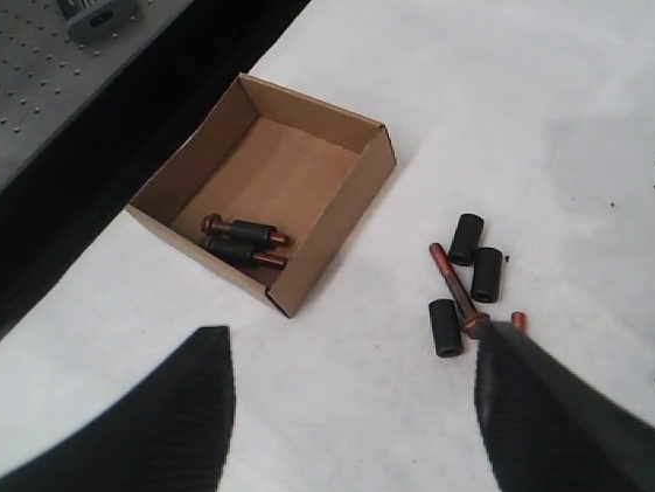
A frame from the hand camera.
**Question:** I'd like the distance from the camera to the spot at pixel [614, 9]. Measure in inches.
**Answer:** About 18.0 inches.

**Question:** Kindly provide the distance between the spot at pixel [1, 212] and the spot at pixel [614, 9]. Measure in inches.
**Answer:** About 20.9 inches.

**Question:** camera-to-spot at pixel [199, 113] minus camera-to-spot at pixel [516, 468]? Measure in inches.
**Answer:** About 18.7 inches.

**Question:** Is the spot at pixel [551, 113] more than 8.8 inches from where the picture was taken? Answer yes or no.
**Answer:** Yes.

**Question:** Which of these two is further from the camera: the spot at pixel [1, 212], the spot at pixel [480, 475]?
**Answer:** The spot at pixel [1, 212].

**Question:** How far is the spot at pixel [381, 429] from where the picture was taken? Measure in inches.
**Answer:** About 14.3 inches.

